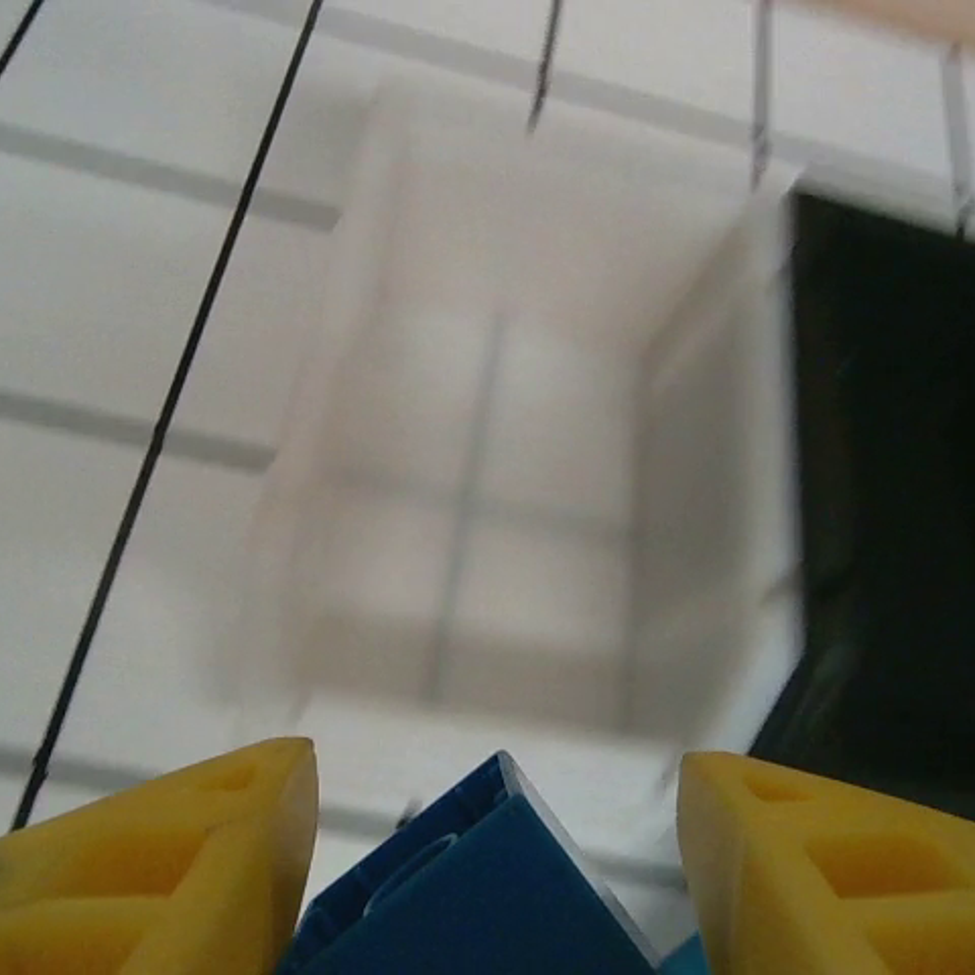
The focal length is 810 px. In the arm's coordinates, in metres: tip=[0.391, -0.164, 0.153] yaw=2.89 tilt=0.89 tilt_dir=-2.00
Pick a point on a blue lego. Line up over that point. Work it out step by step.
Blue lego: at (480, 888)
Spot straight below the gripper: (491, 786)
Offset right in the image: about -0.001 m
Offset up in the image: about -0.011 m
Image right, in the arm's axes = (cos(yaw), sin(yaw)) = (cos(2.89), sin(2.89)) = (-0.969, 0.249)
Image up, in the arm's axes = (-sin(yaw), cos(yaw)) = (-0.249, -0.969)
Move = offset right * image right + offset up * image up = -0.001 * (-0.969, 0.249) + (-0.011) * (-0.249, -0.969) = (0.004, 0.010) m
New position = tip + move = (0.391, -0.164) + (0.004, 0.010) = (0.395, -0.154) m
Length of the move = sqrt(0.004^2 + 0.010^2) = 0.011 m
Lined up before moving (within 0.02 m)? 0.011 < 0.02, so yes
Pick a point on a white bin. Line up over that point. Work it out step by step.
White bin: at (525, 533)
Spot straight below the gripper: (491, 786)
Offset right in the image: about 0.042 m
Offset up in the image: about 0.086 m
Image right, in the arm's axes = (cos(yaw), sin(yaw)) = (cos(2.89), sin(2.89)) = (-0.969, 0.249)
Image up, in the arm's axes = (-sin(yaw), cos(yaw)) = (-0.249, -0.969)
Move = offset right * image right + offset up * image up = 0.042 * (-0.969, 0.249) + 0.086 * (-0.249, -0.969) = (-0.062, -0.073) m
New position = tip + move = (0.391, -0.164) + (-0.062, -0.073) = (0.329, -0.237) m
Length of the move = sqrt((-0.062)^2 + (-0.073)^2) = 0.096 m
Lined up before moving (within 0.02 m)? 0.096 >= 0.02, so no
